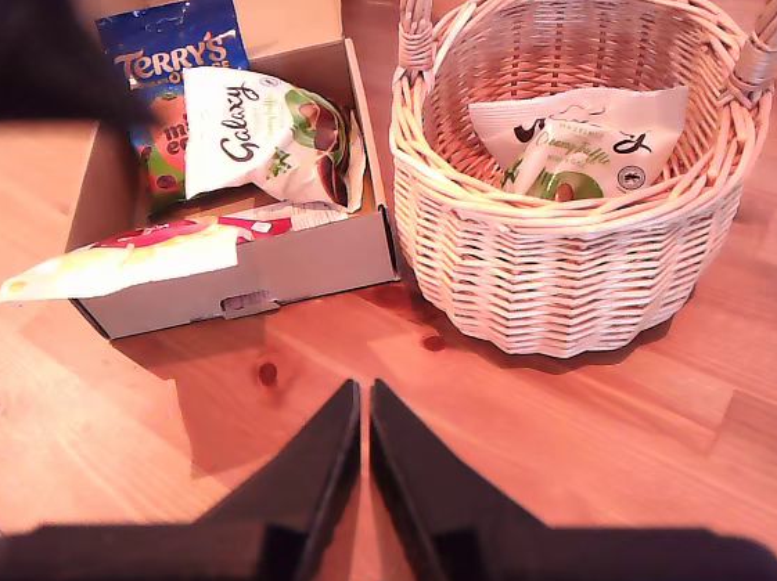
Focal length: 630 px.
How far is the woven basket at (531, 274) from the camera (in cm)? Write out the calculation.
Actual size ≈ 15.8 cm
Opposite edges: (390, 138), (754, 160)
Size in pixels = √((754 - 390)² + (160 - 138)²) = 365 px
Depth = focal length × actual size / size in pixels = 630 × 15.8 / 365 = 27.3 cm
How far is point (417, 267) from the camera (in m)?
0.341
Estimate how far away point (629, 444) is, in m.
0.314
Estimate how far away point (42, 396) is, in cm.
39.1
